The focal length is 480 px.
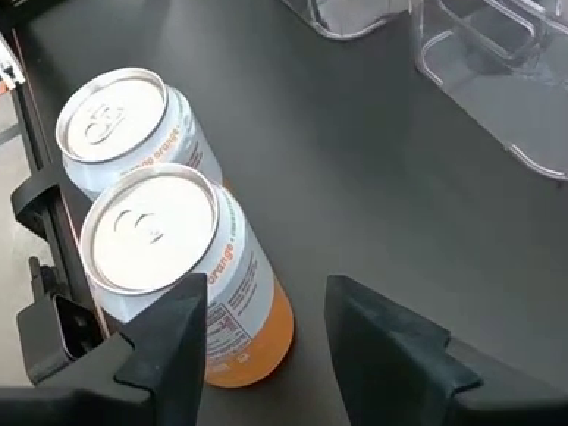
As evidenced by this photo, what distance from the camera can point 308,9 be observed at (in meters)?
0.405

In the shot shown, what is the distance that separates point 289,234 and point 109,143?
136 millimetres

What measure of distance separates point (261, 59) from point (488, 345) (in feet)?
0.872

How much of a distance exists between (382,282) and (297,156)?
0.350ft

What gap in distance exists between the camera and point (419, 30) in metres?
0.318

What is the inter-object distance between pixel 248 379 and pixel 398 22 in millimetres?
287

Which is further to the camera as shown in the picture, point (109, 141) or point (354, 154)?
point (354, 154)

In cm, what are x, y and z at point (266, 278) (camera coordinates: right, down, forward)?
(-0.8, 2.8, 20.7)

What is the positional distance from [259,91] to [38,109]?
0.218 meters

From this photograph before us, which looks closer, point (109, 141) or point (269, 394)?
point (109, 141)

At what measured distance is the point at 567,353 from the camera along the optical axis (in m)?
0.240

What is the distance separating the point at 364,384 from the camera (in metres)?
0.086

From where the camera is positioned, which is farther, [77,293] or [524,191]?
[77,293]

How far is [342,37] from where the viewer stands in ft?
1.243

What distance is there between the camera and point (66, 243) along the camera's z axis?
0.339m

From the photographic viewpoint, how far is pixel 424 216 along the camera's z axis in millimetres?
289

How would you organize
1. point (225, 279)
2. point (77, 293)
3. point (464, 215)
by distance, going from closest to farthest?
point (225, 279) < point (464, 215) < point (77, 293)

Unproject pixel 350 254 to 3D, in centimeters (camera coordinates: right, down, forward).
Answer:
(3.7, 2.4, 28.7)

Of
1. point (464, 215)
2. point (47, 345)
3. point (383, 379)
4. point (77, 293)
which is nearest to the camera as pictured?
point (383, 379)

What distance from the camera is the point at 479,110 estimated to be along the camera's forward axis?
0.307m

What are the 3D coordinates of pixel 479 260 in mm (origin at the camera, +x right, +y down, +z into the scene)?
(103, 25, 270)

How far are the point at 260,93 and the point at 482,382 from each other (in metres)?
0.331

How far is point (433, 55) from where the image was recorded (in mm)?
320
